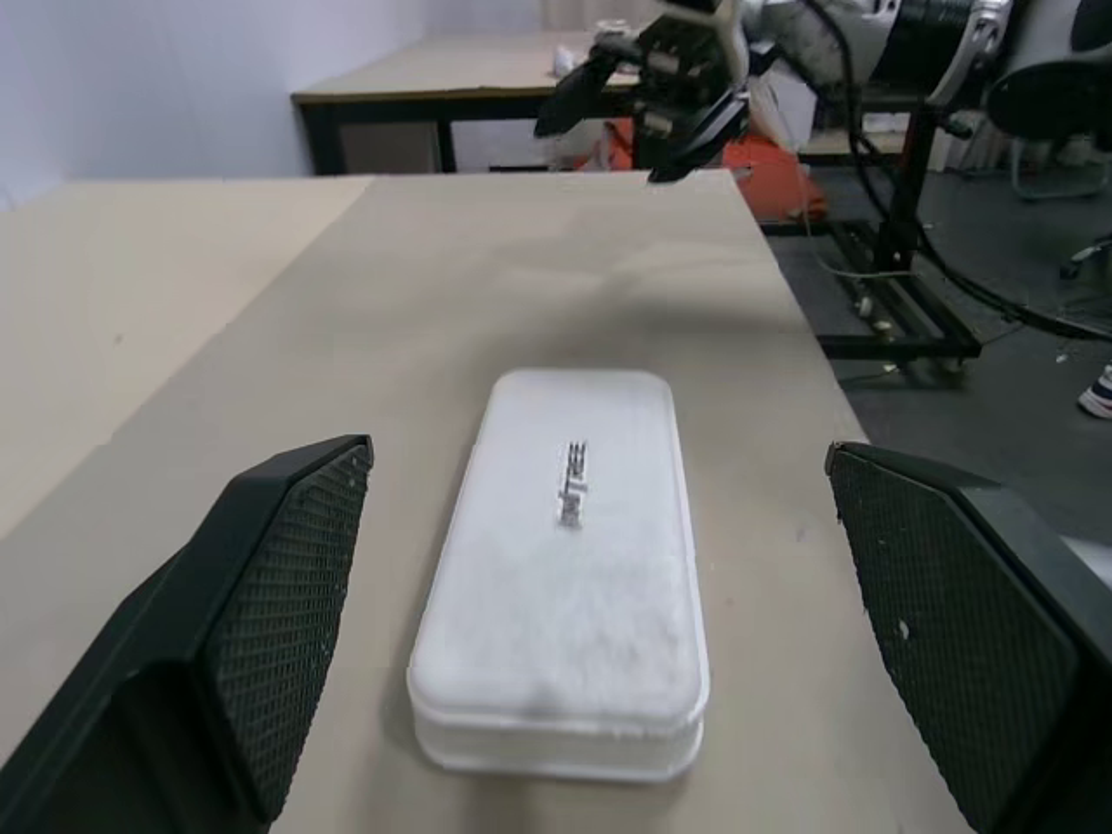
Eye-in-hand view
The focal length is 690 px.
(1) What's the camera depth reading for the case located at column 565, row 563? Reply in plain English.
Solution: The depth is 22.4 cm.
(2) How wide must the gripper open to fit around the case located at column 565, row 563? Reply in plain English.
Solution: Around 8.4 cm across.
